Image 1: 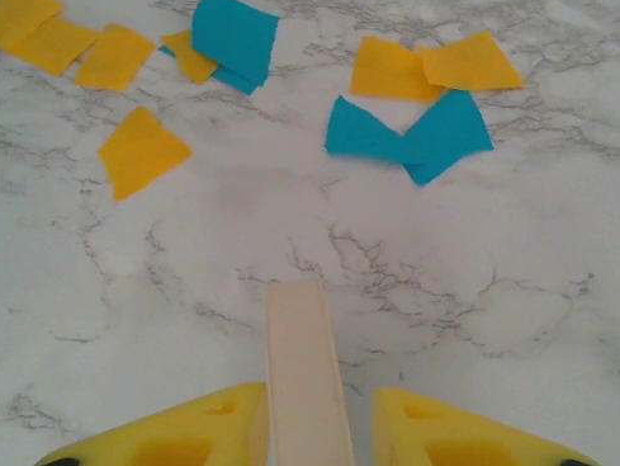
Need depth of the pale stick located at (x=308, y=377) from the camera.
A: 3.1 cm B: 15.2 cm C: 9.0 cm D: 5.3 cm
C
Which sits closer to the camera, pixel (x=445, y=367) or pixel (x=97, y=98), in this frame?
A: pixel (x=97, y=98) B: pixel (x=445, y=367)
B
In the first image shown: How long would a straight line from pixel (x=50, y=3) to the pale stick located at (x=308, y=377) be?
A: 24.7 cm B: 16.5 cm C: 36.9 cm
C
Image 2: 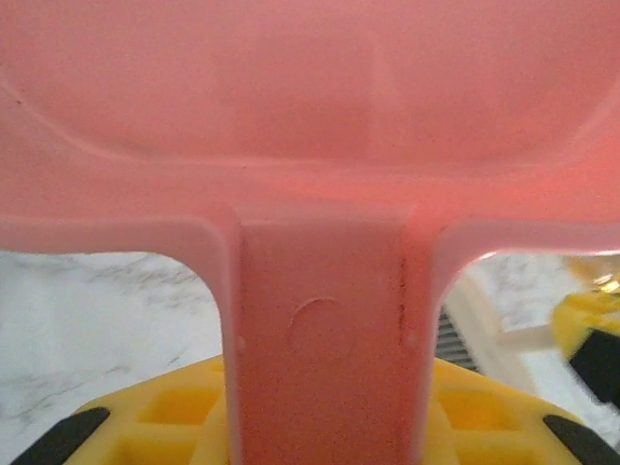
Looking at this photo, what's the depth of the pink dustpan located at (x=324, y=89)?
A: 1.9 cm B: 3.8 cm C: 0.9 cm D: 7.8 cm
D
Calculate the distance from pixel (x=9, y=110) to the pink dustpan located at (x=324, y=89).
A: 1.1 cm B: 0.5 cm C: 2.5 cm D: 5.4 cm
D
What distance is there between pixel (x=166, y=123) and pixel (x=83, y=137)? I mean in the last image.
1.5 cm
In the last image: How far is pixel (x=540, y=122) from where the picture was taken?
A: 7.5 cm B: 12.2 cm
A
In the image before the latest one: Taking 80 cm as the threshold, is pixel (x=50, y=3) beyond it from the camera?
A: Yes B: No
B
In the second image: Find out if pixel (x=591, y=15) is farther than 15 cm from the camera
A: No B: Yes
A
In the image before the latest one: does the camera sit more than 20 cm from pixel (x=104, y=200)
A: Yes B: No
A
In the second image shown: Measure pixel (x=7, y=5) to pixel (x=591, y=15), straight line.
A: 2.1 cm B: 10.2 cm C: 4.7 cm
B
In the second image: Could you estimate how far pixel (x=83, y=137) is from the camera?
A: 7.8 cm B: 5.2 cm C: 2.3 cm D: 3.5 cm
A
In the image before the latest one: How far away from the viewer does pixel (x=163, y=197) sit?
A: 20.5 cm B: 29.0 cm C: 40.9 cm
B
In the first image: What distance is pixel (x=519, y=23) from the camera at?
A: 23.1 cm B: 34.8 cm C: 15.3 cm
B
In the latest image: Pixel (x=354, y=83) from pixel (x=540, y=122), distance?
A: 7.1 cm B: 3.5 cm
B
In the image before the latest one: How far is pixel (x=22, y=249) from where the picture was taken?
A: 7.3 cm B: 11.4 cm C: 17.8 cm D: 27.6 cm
D
